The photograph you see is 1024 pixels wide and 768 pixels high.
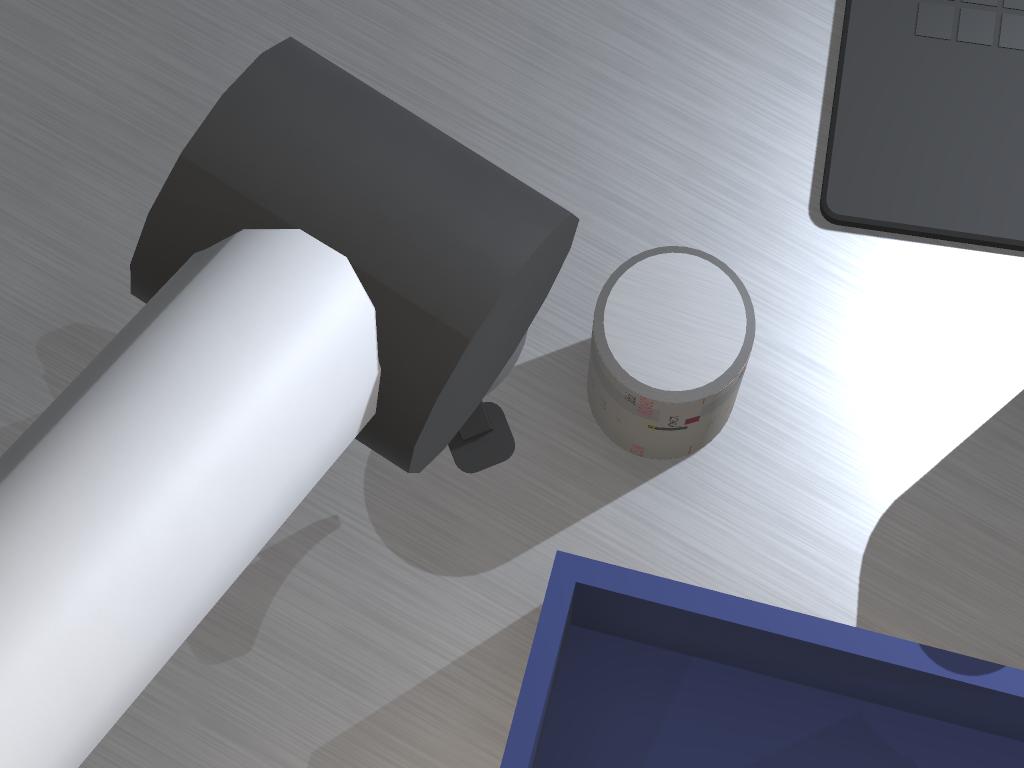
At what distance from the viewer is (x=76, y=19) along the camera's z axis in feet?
4.464

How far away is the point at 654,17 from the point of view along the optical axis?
4.463ft

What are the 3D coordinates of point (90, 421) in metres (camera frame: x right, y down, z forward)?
(-0.125, 0.011, 0.880)

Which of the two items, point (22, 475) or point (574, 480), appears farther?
point (574, 480)

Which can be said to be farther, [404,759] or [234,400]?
[404,759]

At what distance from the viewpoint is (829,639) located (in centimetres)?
117.5

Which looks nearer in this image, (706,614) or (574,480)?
(706,614)

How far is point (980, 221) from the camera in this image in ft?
4.350

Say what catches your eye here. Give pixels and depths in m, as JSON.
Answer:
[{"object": "can", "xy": [668, 351], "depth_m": 1.199}]

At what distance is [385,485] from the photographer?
51.62 inches

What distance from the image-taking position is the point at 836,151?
1.333 m

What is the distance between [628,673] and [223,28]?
349mm

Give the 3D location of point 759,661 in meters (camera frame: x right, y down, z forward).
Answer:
(0.105, 0.118, 1.256)

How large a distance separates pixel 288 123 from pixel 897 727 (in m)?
0.473

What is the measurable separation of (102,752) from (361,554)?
0.141 meters

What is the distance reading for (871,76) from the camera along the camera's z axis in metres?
1.341

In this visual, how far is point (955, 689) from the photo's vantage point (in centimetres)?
119.4

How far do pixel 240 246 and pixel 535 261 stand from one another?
9.6 centimetres
